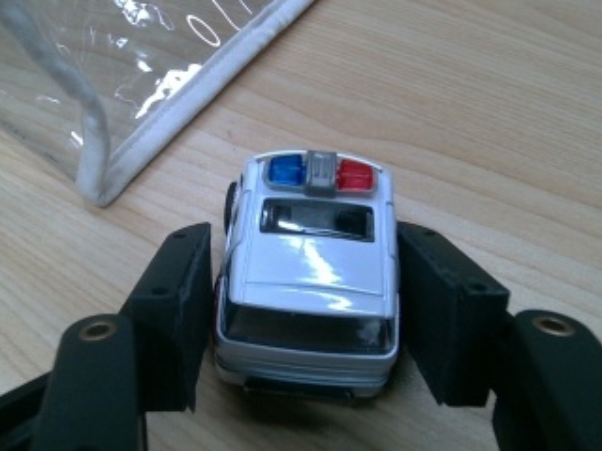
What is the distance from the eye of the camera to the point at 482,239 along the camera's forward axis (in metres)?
0.125

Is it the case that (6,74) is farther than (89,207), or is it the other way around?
(6,74)

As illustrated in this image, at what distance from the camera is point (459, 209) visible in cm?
13.0

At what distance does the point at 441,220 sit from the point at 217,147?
75 millimetres

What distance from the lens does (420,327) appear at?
7.9 cm

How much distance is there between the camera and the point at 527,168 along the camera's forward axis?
141 millimetres

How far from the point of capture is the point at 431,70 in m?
0.164

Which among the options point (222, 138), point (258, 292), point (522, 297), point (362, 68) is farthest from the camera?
point (362, 68)

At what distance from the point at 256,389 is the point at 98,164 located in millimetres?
75

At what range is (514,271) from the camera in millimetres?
120

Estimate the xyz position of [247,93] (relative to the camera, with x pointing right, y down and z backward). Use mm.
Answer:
(-20, -49, -151)

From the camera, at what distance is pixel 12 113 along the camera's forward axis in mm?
139

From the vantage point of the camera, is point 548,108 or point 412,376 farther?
point 548,108

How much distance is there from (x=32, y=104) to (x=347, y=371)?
0.145 m

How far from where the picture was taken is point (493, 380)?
6.9cm

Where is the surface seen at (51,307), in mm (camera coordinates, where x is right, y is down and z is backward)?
(-67, 22, -104)

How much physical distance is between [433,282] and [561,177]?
0.093m

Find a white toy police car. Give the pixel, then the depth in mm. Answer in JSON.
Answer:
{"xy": [311, 273], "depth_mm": 70}
